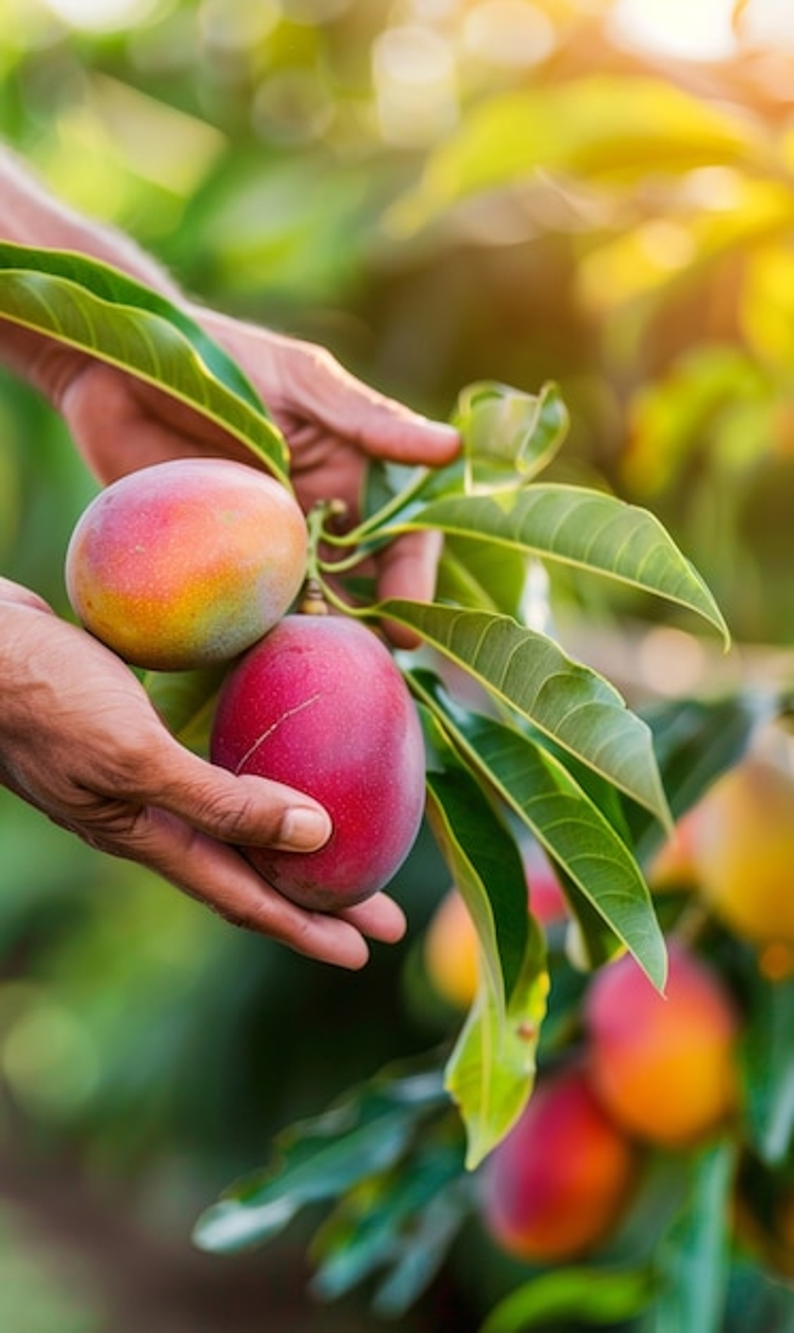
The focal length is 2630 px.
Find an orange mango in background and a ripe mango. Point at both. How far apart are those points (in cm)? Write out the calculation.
Orange mango in background: pixel (663, 1048), depth ≈ 121.2 cm
Ripe mango: pixel (328, 752), depth ≈ 88.8 cm
Offset in the image plane ≈ 20.7 cm
Depth offset = 121.2 - 88.8 = 32.4 cm
Distance = √(offset in the image plane² + depth offset²) = √(20.7² + 32.4²) = 38.4 cm
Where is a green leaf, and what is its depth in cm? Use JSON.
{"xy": [505, 957], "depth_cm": 92.7}
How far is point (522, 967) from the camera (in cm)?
94.5
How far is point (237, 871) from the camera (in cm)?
89.1
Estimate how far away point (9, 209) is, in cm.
107.6
